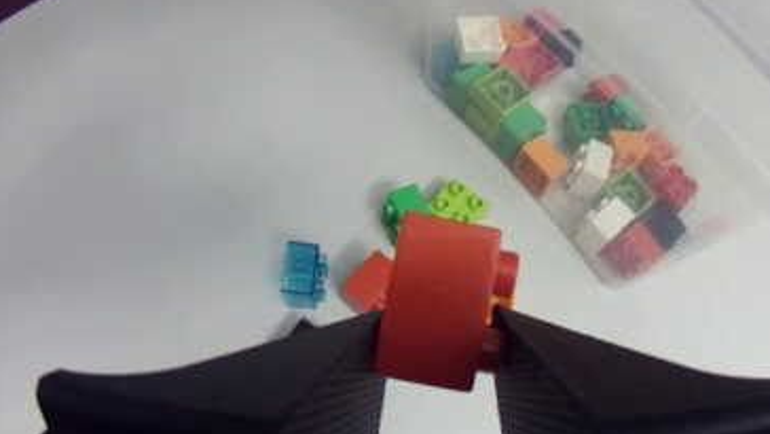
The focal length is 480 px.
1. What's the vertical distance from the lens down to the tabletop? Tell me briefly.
The camera is 29.0 cm above the tabletop.
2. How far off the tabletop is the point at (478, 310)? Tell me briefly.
The point at (478, 310) is 20.7 cm above the tabletop.
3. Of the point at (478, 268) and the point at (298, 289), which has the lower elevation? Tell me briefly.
The one that's lower is the point at (298, 289).
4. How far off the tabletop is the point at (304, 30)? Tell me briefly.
The point at (304, 30) is 0.0 cm above the tabletop.
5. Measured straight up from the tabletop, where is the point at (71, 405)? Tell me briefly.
The point at (71, 405) is 24.1 cm above the tabletop.
